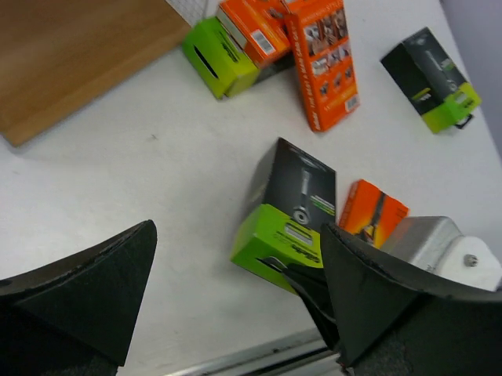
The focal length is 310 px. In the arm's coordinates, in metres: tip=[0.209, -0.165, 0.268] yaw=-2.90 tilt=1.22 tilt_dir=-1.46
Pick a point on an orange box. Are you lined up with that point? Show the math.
Orange box: at (316, 23)
Spot straight below the gripper: (174, 264)
Error right in the image ≈ 0.147 m
Error up in the image ≈ 0.317 m
Image right, in the arm's axes = (cos(yaw), sin(yaw)) = (cos(-2.90), sin(-2.90)) = (-0.971, -0.239)
Image up, in the arm's axes = (-sin(yaw), cos(yaw)) = (0.239, -0.971)
Move = error right · image right + error up · image up = 0.147 · (-0.971, -0.239) + 0.317 · (0.239, -0.971) = (-0.067, -0.343) m
Goal = tip + move = (0.209, -0.165) + (-0.067, -0.343) = (0.142, -0.508) m
Length of the move = √((-0.067)² + (-0.343)²) = 0.349 m
Lined up (within 0.02 m)? 0.349 ≥ 0.02, so no
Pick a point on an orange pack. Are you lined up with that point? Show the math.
Orange pack: at (253, 23)
Spot straight below the gripper: (174, 264)
Error right in the image ≈ 0.066 m
Error up in the image ≈ 0.313 m
Image right, in the arm's axes = (cos(yaw), sin(yaw)) = (cos(-2.90), sin(-2.90)) = (-0.971, -0.239)
Image up, in the arm's axes = (-sin(yaw), cos(yaw)) = (0.239, -0.971)
Move = error right · image right + error up · image up = 0.066 · (-0.971, -0.239) + 0.313 · (0.239, -0.971) = (0.011, -0.320) m
Goal = tip + move = (0.209, -0.165) + (0.011, -0.320) = (0.220, -0.485) m
Length of the move = √(0.011² + (-0.320)²) = 0.320 m
Lined up (within 0.02 m)? 0.320 ≥ 0.02, so no
